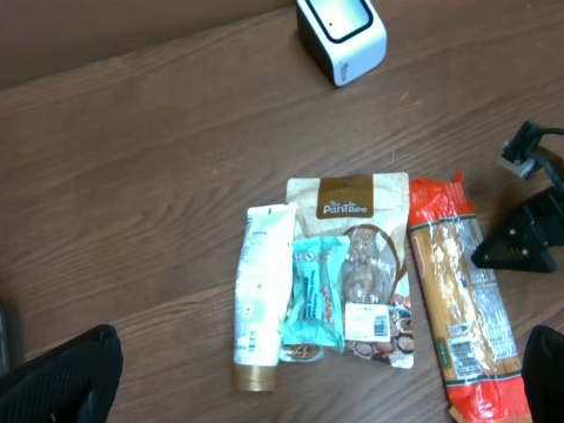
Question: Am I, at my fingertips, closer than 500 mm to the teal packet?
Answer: yep

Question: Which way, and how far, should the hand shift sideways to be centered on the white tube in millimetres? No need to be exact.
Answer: left by 62 mm

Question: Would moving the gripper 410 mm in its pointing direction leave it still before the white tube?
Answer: nope

